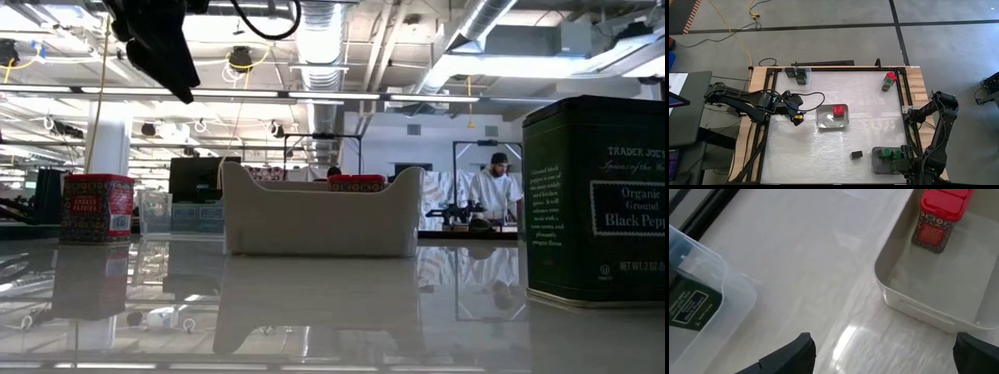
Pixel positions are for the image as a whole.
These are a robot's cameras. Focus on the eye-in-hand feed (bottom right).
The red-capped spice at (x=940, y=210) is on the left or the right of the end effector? right
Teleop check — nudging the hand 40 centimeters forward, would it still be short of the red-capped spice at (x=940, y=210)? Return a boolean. false
